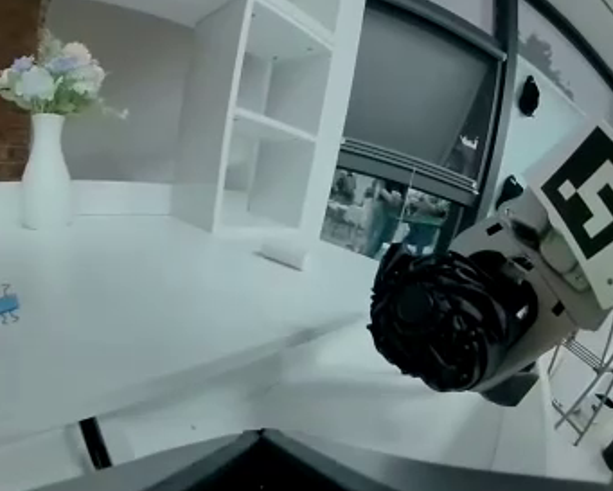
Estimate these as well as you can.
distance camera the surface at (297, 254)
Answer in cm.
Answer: Approx. 40.8 centimeters
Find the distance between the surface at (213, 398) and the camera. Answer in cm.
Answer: Approx. 23.7 centimeters
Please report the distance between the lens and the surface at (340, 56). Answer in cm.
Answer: Approx. 84.4 centimeters
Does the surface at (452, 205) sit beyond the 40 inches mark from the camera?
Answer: Yes
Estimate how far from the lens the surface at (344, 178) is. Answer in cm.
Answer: Approx. 136.5 centimeters
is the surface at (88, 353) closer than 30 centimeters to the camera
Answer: Yes
